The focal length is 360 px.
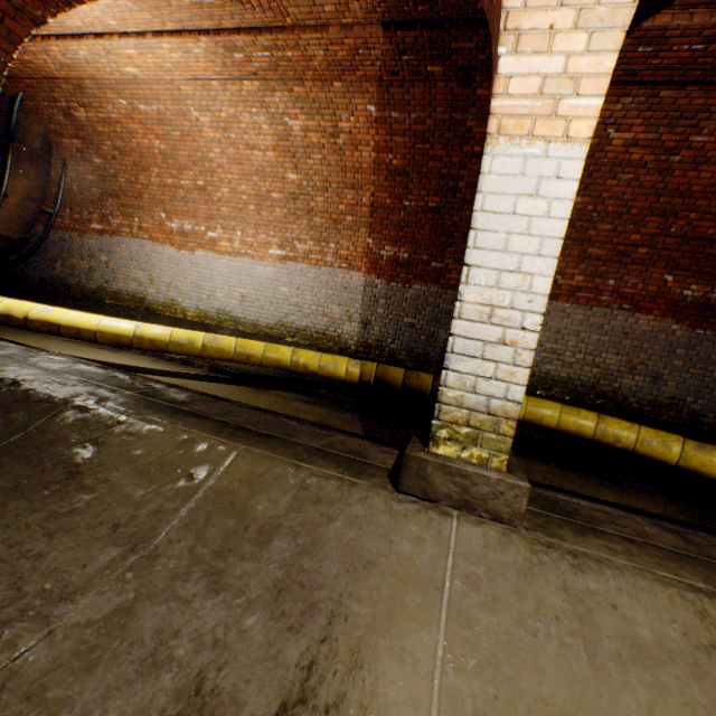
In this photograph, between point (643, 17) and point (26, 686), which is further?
point (643, 17)

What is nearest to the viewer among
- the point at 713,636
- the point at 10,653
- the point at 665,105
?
the point at 10,653

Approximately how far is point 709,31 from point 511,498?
500 cm

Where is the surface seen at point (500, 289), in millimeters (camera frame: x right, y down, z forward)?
(731, -352, 1834)

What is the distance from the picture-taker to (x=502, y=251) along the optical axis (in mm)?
1821

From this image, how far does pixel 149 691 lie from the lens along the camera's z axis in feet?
3.48

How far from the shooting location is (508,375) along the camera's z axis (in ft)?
6.05

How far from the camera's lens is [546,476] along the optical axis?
4.18 m

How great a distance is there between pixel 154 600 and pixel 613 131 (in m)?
6.91

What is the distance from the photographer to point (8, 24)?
3.26m

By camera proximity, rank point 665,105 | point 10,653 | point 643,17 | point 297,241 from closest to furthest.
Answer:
point 10,653 < point 643,17 < point 665,105 < point 297,241

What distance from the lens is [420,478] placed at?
188 centimetres

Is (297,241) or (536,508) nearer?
(536,508)

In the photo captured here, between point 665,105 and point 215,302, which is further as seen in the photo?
point 215,302

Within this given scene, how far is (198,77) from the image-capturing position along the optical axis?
576 cm

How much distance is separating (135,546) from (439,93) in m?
6.21

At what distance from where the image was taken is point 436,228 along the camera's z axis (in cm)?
659

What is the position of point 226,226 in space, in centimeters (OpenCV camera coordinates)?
(-288, -288, 785)

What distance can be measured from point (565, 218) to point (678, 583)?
67.2 inches

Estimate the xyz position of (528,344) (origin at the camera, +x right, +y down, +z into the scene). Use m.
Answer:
(0.86, -0.07, 1.81)

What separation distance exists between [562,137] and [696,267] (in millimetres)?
5826

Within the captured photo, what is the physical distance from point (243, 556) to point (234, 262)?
24.1 feet

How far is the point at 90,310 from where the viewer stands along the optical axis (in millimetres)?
8758
